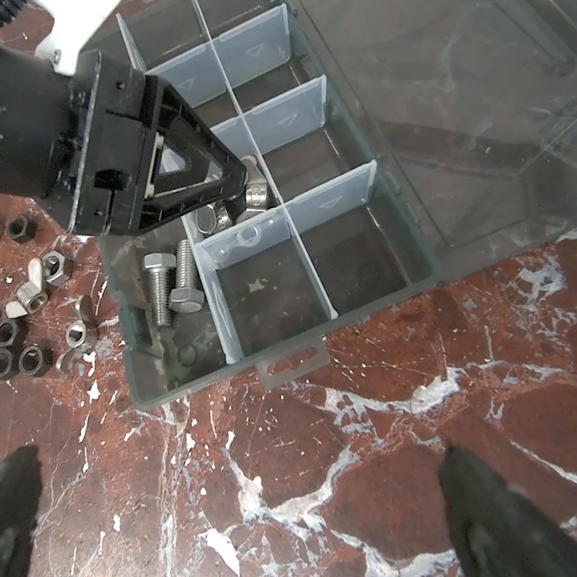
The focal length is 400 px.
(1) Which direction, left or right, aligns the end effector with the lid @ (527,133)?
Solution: right
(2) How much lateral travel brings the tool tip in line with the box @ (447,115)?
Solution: right 16.9 cm
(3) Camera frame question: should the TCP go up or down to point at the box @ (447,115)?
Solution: up
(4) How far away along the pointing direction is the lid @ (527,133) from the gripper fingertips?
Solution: 23.3 cm
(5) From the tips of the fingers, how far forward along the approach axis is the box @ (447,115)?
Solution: 25.7 cm
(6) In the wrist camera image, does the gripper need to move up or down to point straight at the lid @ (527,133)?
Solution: up
